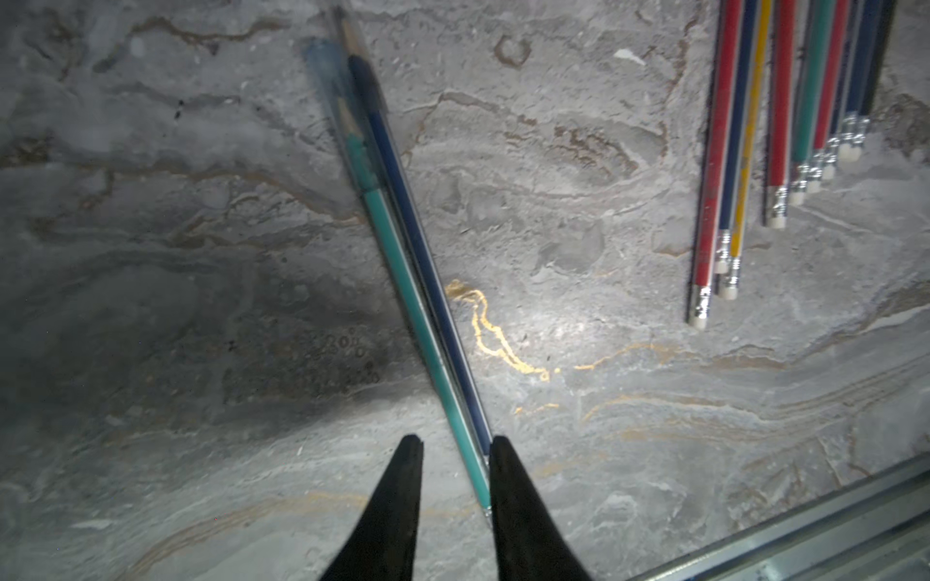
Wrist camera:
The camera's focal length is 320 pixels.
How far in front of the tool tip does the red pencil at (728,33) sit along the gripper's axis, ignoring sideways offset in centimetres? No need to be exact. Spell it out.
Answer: eleven centimetres
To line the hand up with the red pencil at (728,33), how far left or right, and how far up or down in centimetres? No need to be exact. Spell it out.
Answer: twelve centimetres right, eleven centimetres up
